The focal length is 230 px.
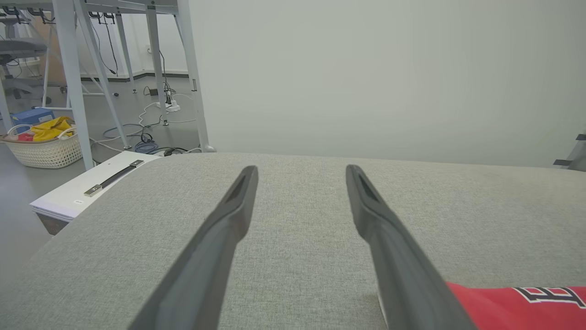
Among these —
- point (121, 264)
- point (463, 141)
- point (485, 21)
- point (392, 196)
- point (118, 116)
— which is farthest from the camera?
point (118, 116)

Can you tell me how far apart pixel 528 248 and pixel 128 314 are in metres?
0.448

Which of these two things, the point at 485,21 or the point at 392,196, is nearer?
the point at 392,196

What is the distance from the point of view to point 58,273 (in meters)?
0.228

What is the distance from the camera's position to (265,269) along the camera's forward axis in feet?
0.768

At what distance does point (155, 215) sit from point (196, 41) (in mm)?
478

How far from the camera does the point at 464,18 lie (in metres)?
0.494

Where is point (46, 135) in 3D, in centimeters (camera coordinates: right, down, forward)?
(-116.4, -10.2, 99.8)

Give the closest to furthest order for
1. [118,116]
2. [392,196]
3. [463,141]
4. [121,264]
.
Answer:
[121,264] < [392,196] < [463,141] < [118,116]

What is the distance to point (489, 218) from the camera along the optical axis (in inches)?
11.99

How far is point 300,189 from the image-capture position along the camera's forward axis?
350mm

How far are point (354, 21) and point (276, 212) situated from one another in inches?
18.97

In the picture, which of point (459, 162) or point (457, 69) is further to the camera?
point (459, 162)

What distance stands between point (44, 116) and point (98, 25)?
5.004 ft

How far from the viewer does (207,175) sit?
0.384 metres

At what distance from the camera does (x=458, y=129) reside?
63.1 centimetres

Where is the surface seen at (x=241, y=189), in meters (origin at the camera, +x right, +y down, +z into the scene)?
(-0.020, 0.013, 0.088)

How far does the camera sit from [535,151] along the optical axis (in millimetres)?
643

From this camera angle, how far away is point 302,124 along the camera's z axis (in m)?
0.667

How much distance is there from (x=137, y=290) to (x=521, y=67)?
874 millimetres

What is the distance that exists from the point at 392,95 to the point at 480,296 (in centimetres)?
50.7

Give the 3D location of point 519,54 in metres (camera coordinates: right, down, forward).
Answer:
(0.559, -0.253, 0.519)

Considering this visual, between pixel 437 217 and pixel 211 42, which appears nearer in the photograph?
pixel 437 217
